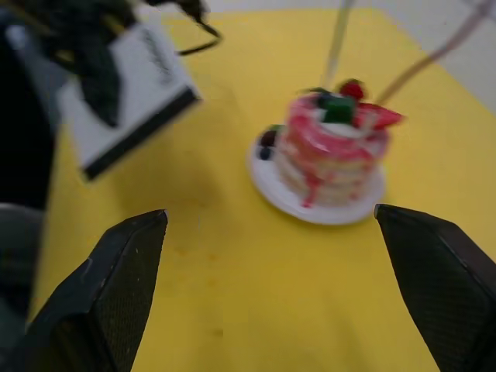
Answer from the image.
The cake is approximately 3.2 inches in width.
